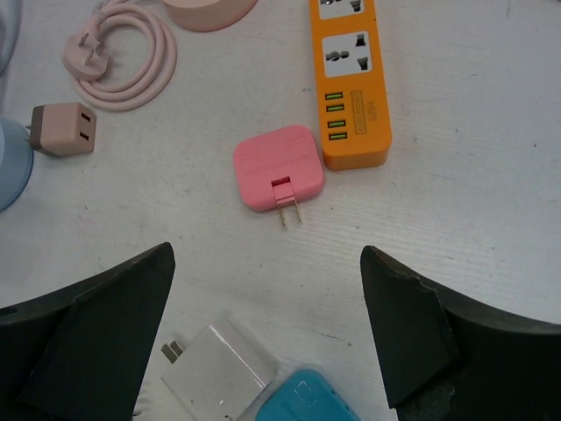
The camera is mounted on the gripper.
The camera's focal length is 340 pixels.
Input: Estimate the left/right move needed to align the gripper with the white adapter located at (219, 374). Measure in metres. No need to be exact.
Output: Left 0.03 m.
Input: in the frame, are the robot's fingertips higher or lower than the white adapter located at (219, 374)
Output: Higher.
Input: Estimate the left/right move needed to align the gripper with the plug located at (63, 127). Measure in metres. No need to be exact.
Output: Left 0.18 m.
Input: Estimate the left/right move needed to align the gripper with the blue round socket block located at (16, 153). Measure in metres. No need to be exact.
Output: Left 0.23 m.
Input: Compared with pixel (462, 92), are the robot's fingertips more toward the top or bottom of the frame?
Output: Bottom.
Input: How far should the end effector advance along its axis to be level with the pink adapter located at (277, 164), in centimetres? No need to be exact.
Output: 11 cm.
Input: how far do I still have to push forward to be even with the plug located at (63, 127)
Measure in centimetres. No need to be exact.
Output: 16 cm.
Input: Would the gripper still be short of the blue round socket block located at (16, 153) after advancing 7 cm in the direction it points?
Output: Yep.
